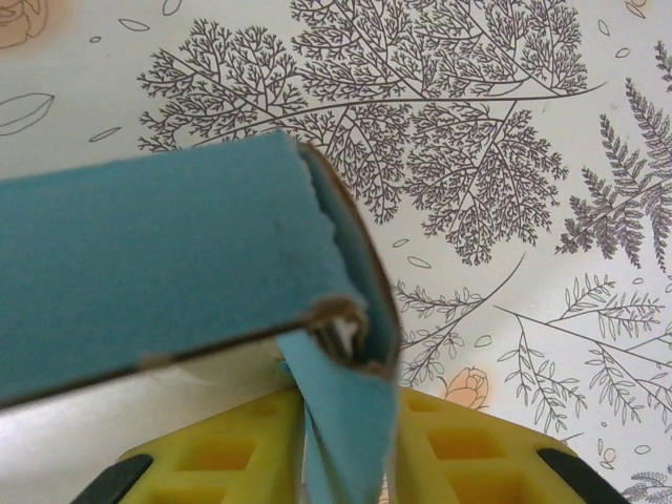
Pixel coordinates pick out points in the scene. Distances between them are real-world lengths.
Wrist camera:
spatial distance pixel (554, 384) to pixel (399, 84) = 12.6 cm
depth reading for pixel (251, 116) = 12.5 cm
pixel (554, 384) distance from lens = 15.7 cm
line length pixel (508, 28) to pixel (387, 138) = 6.0 cm
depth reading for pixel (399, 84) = 13.5 cm
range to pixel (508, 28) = 14.3 cm
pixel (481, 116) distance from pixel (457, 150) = 1.5 cm
